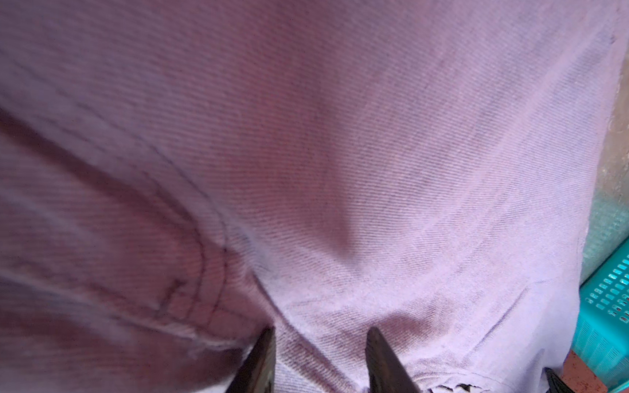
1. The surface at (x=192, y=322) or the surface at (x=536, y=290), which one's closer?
the surface at (x=192, y=322)
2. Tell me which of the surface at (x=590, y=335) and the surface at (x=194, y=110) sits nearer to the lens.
the surface at (x=194, y=110)
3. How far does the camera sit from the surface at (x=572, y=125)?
13.4cm
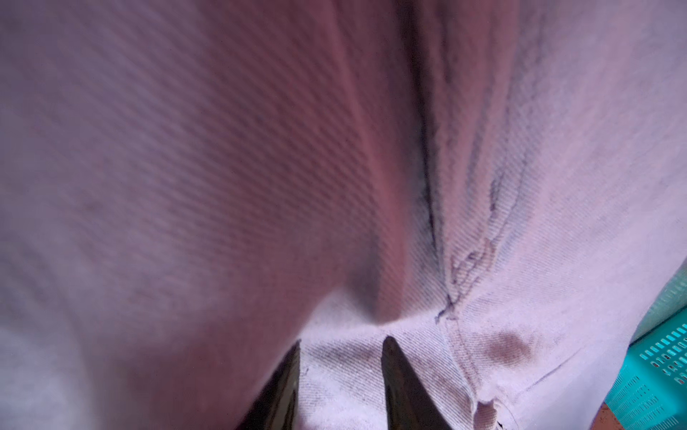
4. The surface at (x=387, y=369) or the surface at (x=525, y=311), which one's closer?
the surface at (x=387, y=369)
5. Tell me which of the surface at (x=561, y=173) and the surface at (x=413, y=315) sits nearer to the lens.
the surface at (x=561, y=173)
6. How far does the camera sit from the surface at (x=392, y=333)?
11.8cm
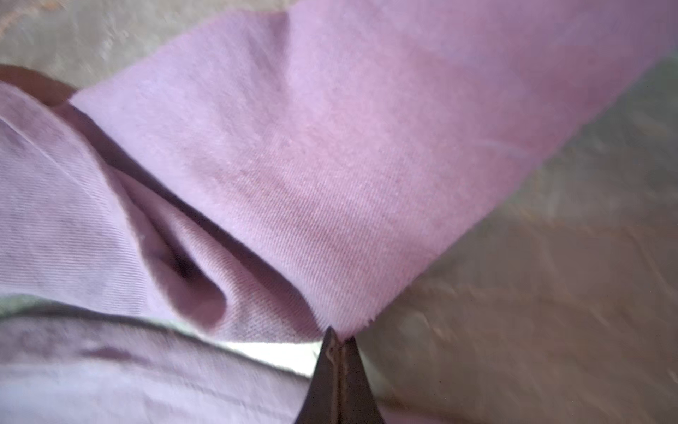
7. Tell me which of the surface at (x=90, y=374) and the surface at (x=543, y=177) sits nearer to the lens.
the surface at (x=543, y=177)
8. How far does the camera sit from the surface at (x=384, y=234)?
9.8cm
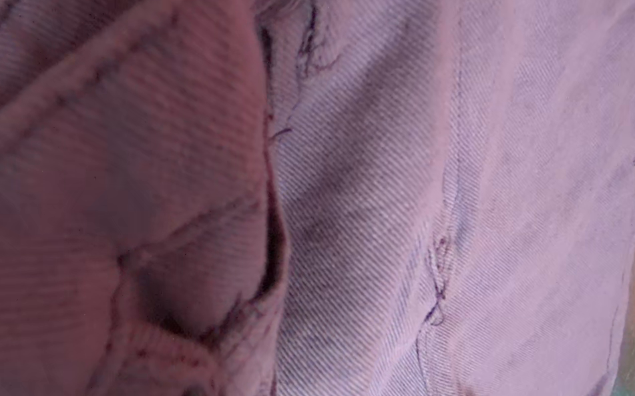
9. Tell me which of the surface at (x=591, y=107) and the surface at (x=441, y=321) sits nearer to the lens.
the surface at (x=441, y=321)
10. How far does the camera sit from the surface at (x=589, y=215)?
30.1cm
